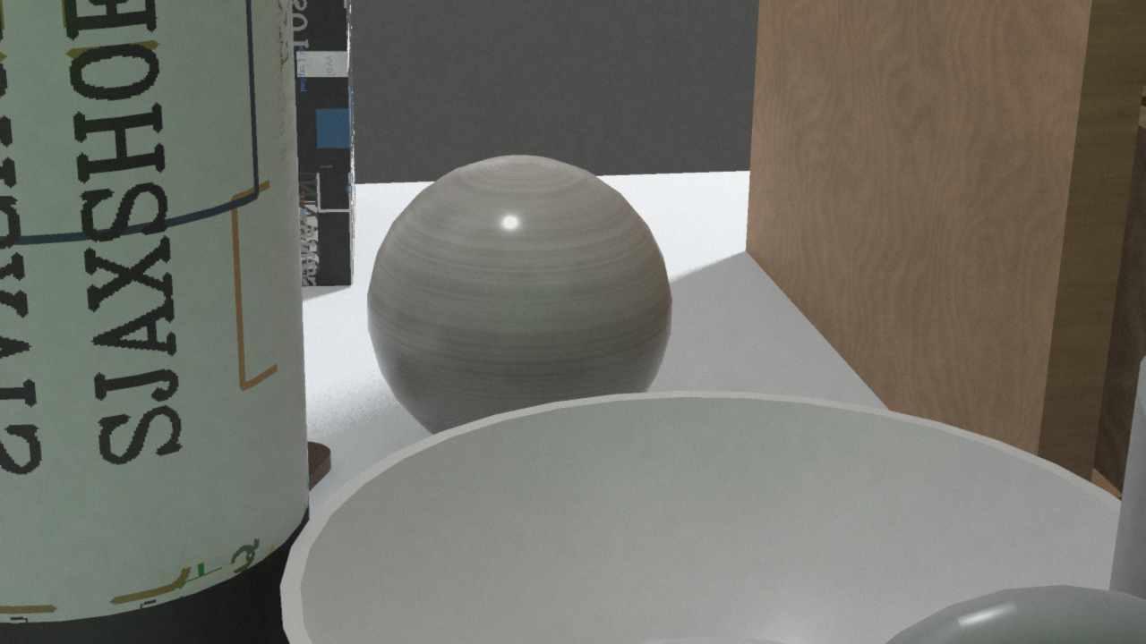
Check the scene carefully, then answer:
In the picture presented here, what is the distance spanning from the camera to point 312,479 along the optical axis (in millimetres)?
401

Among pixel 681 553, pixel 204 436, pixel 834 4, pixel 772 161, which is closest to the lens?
pixel 204 436

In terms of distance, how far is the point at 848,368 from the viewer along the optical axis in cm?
47.0

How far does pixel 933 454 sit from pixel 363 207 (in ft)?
0.93

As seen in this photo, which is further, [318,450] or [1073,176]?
[318,450]

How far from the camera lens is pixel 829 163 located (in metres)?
0.48

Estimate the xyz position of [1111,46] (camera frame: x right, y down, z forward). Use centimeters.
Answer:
(9.8, -5.0, 34.0)

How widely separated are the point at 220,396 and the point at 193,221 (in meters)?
0.03

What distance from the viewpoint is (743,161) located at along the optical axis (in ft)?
10.31

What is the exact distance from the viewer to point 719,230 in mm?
571

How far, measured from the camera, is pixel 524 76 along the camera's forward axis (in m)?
3.67

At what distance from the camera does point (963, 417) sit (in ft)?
1.32

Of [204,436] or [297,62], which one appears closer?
[204,436]

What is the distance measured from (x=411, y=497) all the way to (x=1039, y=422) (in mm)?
127

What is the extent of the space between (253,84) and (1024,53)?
0.17 meters

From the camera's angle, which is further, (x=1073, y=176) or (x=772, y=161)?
(x=772, y=161)

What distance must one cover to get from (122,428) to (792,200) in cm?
27.8

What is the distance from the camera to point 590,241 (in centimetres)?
38.5

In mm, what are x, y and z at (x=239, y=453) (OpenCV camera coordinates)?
(-50, 20, 278)

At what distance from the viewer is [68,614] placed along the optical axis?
0.887ft

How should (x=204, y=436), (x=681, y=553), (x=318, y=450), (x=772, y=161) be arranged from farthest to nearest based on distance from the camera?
1. (x=772, y=161)
2. (x=318, y=450)
3. (x=681, y=553)
4. (x=204, y=436)

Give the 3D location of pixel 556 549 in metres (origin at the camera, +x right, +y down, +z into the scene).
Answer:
(-0.003, 0.041, 0.341)

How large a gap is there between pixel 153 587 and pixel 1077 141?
185 mm
